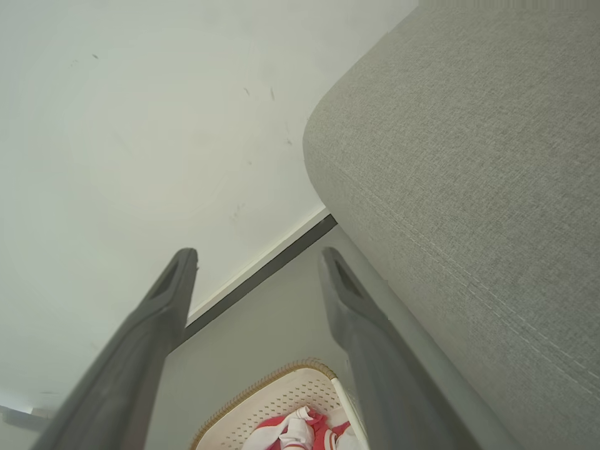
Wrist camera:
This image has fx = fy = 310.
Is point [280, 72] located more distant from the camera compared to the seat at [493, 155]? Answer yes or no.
Yes

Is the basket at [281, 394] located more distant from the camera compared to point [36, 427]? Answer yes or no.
No

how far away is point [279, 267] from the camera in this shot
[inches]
31.6 in

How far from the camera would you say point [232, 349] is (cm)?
73.8 cm

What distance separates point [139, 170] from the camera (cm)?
58.5 cm

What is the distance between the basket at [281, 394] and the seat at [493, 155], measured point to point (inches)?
17.5 in

